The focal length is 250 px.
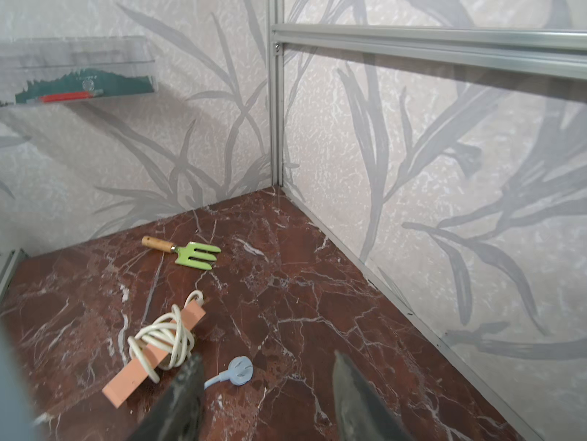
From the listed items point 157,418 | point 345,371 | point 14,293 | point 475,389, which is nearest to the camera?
point 157,418

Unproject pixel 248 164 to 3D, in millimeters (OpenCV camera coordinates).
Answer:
(-147, -166, 777)

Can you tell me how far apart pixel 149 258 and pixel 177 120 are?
0.33m

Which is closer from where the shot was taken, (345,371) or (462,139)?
(345,371)

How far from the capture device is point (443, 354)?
434 mm

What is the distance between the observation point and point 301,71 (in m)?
0.59

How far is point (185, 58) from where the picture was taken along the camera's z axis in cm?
55.4

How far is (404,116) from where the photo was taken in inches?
16.43

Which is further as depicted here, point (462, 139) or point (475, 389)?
point (475, 389)

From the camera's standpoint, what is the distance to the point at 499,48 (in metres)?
0.27

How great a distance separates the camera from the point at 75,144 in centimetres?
51.8

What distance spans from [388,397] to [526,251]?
25.5 centimetres

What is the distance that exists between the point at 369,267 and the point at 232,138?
0.49m

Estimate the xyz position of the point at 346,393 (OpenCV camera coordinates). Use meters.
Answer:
(0.015, 0.049, 0.077)

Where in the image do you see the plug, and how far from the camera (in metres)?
(240,370), 0.384 metres

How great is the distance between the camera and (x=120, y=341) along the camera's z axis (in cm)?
40.5

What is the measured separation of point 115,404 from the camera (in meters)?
0.30

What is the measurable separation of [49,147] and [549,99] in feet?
2.73
